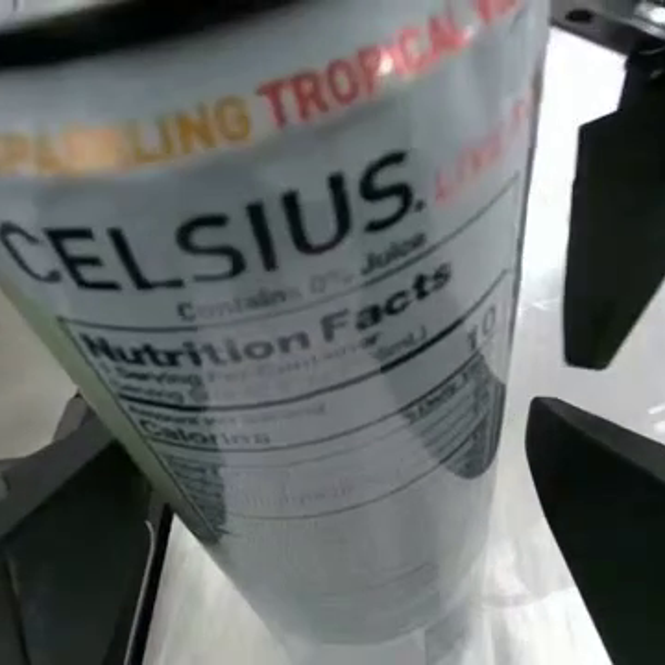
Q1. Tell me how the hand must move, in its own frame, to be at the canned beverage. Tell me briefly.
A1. To get to the canned beverage: 0.015 m left, 0.051 m up and 0.050 m back.

